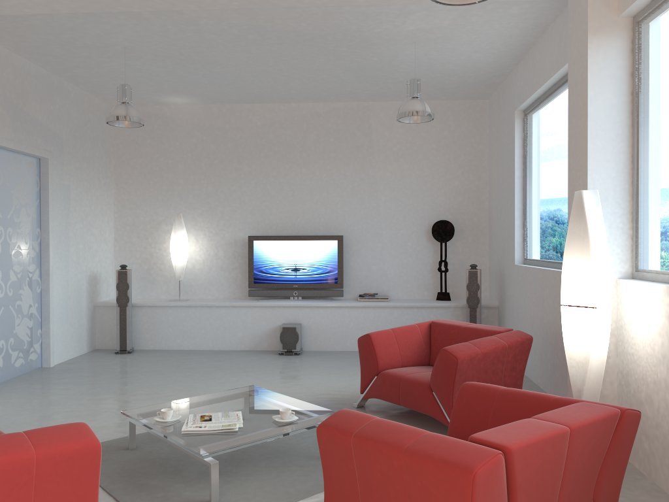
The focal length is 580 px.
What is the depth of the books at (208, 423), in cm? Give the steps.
Endpoints: (183, 424), (242, 421)
Actual size: about 38.3 cm
Apparent size = sqrt((242 - 183)^2 + (424 - 421)^2) = 59 px
Distance from the camera = focal length * actual size / apparent size = 580 * 38.3 / 59 = 376.5 cm
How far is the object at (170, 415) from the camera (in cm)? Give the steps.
Endpoints: (154, 416), (181, 416)
Actual size: about 17.7 cm
Apparent size = 181 - 154 = 27 px
Distance from the camera = focal length * actual size / apparent size = 580 * 17.7 / 27 = 380.2 cm
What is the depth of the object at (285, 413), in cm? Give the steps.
Endpoints: (272, 417), (298, 417)
Actual size: about 16.8 cm
Apparent size = 298 - 272 = 26 px
Distance from the camera = focal length * actual size / apparent size = 580 * 16.8 / 26 = 374.8 cm
